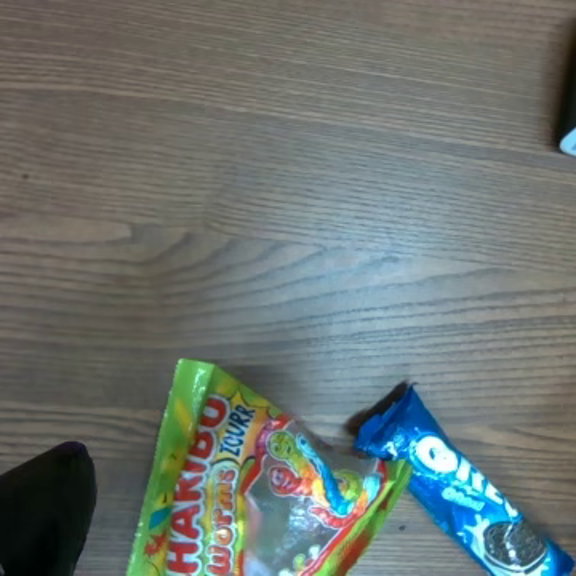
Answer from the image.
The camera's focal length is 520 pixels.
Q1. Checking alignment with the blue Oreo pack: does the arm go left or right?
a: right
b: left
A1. a: right

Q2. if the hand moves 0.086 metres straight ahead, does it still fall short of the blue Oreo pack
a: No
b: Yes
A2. b: Yes

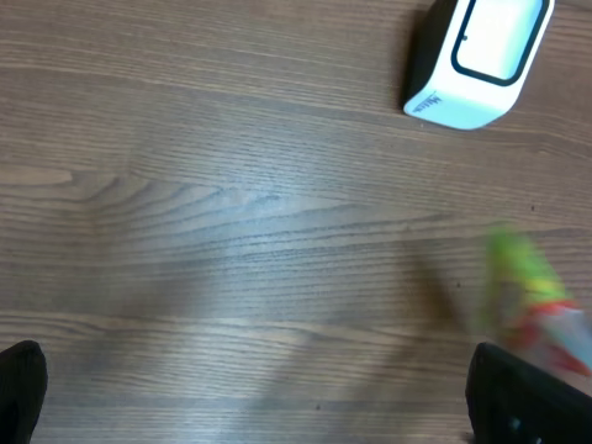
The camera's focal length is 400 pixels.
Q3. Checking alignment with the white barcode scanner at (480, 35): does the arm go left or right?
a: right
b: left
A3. a: right

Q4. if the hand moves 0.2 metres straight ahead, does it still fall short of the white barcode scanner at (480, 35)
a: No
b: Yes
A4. b: Yes

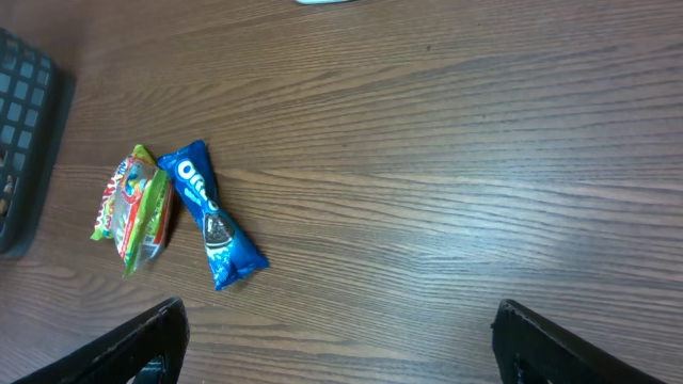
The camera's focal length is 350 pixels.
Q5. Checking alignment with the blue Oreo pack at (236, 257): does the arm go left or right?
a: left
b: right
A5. a: left

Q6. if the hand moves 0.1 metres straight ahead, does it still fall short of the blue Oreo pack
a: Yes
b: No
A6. a: Yes

